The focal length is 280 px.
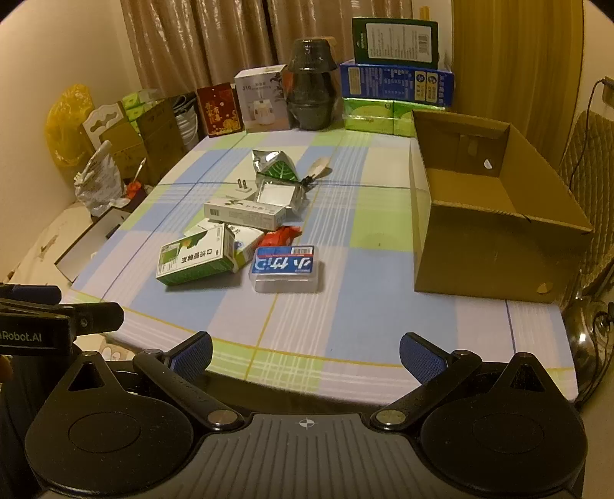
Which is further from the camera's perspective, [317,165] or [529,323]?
[317,165]

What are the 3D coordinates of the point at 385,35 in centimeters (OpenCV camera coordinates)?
(18.2, -52.5, 48.3)

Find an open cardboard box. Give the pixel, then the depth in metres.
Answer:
[494, 215], 0.229 metres

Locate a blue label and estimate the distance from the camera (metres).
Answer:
(287, 268), 0.342 metres

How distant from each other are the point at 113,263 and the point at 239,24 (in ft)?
5.190

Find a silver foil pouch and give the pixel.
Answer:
[268, 162]

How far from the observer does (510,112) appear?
65.3 centimetres

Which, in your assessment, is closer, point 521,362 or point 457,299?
point 521,362

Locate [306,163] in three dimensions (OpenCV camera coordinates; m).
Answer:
(0.003, -0.219, 0.593)

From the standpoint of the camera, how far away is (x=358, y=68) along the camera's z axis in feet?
1.854

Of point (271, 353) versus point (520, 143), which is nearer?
point (271, 353)

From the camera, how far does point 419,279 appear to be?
31.9 cm

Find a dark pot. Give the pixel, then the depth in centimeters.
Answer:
(311, 82), 62.2 centimeters

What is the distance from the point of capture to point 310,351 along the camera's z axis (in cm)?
29.8

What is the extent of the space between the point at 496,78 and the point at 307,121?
24.42 inches

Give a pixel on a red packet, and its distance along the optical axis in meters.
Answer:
(279,237), 0.403 meters

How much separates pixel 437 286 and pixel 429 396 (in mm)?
284

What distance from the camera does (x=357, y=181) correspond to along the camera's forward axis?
0.526 meters

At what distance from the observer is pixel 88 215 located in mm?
1145

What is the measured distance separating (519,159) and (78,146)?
188.3cm

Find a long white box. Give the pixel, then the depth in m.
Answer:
[245, 213], 0.409 m

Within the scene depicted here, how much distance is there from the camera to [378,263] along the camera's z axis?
375 millimetres

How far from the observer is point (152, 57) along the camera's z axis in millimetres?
1409
